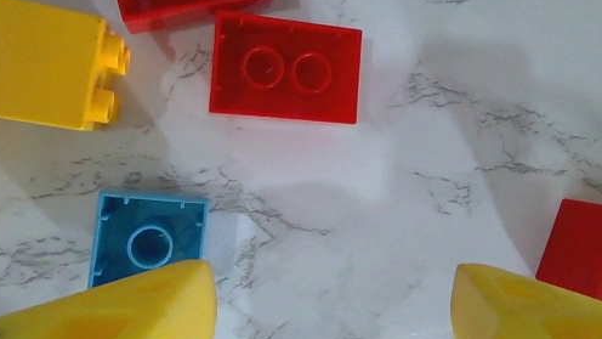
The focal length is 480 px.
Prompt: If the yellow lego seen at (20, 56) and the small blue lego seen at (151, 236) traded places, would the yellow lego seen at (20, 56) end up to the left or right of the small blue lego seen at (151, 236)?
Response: right

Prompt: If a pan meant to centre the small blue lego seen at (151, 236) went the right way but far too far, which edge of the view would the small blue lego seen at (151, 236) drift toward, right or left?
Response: right

